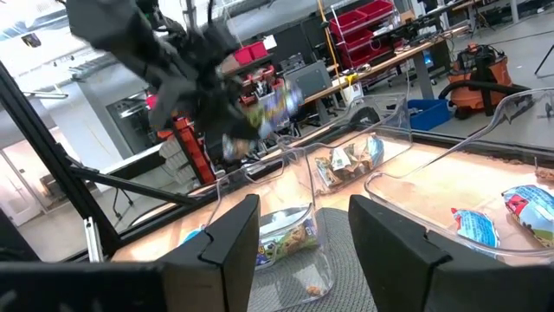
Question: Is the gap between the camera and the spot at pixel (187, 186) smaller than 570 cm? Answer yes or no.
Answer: Yes.

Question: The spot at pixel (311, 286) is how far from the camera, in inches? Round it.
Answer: 13 in.

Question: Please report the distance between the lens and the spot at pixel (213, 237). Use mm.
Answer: 69 mm.

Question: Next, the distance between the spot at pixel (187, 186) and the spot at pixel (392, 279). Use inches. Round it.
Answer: 116 in.

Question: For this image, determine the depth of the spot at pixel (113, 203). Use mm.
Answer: 4655 mm.

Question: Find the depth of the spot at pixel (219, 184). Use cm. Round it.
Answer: 78 cm.

